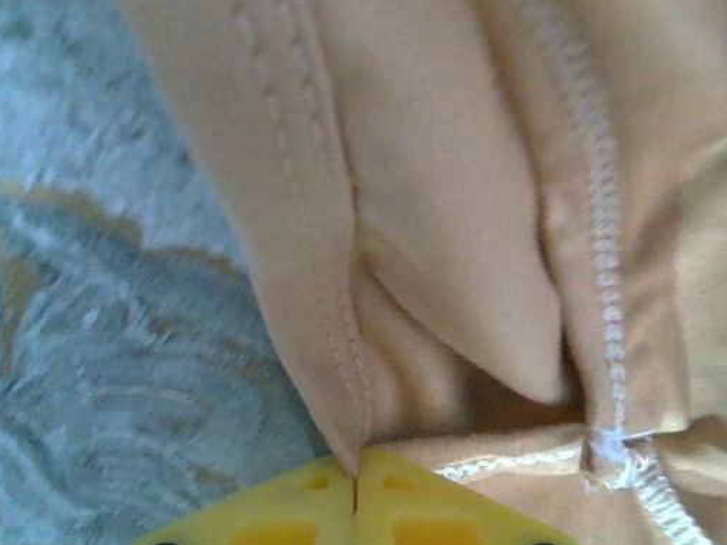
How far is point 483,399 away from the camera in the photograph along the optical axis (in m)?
0.098

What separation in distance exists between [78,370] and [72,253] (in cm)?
1.7

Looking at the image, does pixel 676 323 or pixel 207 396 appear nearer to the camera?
pixel 207 396

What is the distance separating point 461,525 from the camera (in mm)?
70

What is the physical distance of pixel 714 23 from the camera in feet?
0.275

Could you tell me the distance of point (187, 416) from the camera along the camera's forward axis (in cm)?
8.1

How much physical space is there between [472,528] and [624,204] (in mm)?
56

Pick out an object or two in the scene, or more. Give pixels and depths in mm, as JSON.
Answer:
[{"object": "t-shirt", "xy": [453, 217], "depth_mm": 81}]

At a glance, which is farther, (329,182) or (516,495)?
(516,495)

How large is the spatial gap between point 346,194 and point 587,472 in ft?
0.247

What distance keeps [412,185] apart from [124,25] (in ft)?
0.132

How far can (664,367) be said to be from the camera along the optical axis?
0.107 meters

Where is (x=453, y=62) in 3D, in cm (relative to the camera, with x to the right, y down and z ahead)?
(1.2, -2.8, 7.5)

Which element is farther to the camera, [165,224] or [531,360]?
[531,360]

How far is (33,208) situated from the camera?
6.5cm

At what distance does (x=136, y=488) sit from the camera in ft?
0.271

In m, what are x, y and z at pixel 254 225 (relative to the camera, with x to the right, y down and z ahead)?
(-0.014, -0.006, 0.073)

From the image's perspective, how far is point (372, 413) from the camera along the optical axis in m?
0.090
